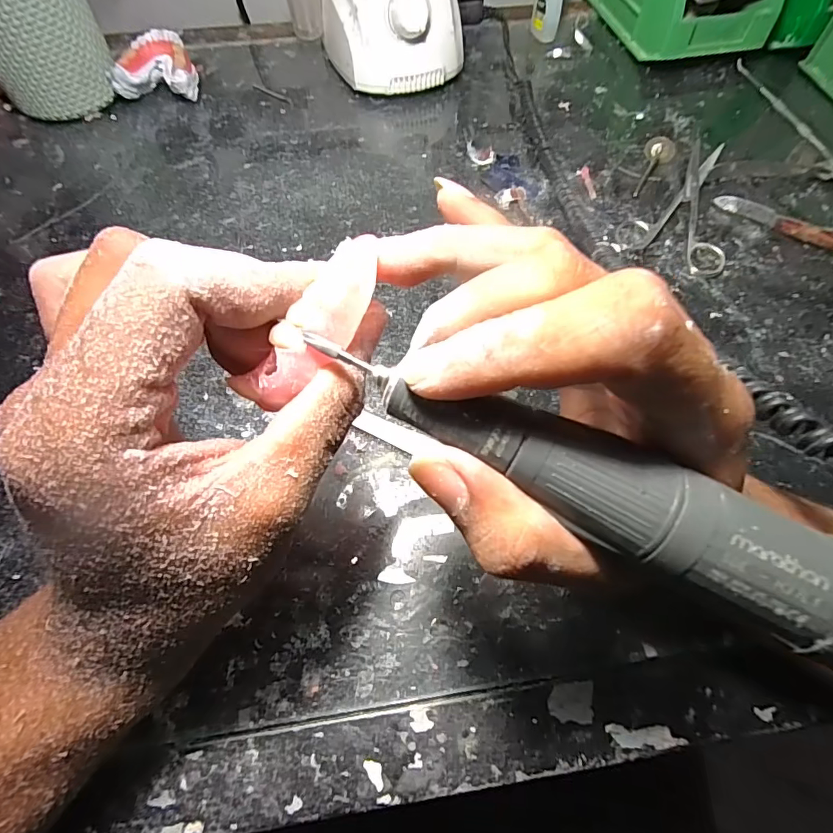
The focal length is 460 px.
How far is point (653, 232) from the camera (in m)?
0.335
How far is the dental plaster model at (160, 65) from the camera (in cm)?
39.1
